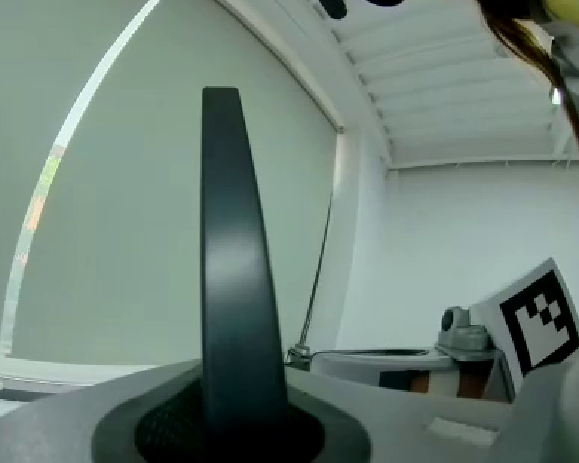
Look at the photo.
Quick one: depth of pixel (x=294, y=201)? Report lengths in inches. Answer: Roughly 57.2 inches.
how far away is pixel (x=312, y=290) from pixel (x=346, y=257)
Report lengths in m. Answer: Roughly 0.361 meters.
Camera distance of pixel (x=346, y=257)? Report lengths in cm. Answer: Roughly 176.1 centimeters.
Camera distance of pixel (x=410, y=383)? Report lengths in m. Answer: Roughly 0.127 meters.
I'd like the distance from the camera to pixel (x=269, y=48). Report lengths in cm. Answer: Roughly 131.9 centimeters.
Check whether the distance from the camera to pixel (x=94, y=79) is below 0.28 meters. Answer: No.
